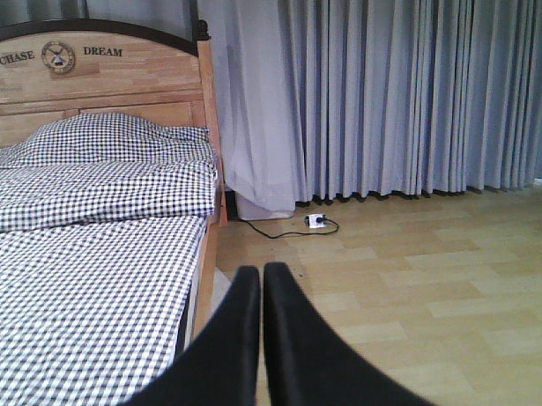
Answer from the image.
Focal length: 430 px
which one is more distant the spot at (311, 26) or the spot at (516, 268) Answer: the spot at (311, 26)
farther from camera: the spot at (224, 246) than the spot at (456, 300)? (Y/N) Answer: Y
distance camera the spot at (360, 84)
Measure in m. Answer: roughly 2.58 m
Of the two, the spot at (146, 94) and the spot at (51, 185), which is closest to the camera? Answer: the spot at (51, 185)
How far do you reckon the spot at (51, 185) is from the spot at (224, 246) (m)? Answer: roughly 0.85 m
